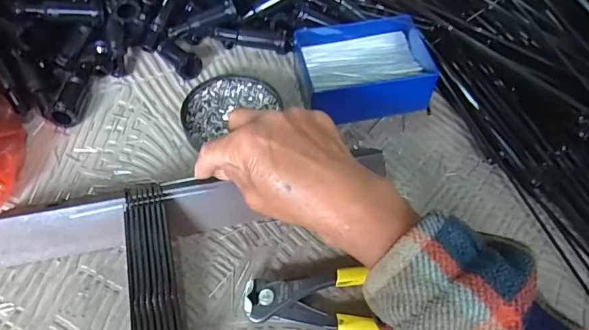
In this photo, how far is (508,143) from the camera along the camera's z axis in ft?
1.262

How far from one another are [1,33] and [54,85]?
0.055 meters

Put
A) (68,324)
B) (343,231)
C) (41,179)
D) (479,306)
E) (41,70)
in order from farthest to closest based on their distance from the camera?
(41,70) > (41,179) > (68,324) > (343,231) > (479,306)

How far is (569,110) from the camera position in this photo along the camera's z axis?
36.4cm

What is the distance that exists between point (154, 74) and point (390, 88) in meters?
0.219

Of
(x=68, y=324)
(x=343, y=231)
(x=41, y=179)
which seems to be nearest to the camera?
(x=343, y=231)

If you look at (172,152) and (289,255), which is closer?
(289,255)

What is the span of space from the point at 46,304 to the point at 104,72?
212 millimetres

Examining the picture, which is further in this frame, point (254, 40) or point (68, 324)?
point (254, 40)

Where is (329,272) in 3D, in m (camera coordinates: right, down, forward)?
(0.024, 0.076, 0.329)

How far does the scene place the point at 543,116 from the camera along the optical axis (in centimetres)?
37.9

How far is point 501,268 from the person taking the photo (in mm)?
243

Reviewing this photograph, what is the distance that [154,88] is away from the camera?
1.429 ft

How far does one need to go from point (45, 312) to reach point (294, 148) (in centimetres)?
20.2

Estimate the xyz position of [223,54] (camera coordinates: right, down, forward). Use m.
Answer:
(-0.069, -0.108, 0.461)

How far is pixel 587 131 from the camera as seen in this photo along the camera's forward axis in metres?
0.355

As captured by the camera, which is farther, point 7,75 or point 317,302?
point 7,75

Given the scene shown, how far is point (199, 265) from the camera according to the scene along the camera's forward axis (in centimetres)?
33.8

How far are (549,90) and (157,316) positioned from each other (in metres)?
0.340

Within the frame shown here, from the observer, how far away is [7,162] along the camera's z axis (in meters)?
0.374

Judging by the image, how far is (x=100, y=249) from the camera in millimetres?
346

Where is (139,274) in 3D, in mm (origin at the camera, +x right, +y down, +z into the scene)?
(-102, 72, 313)
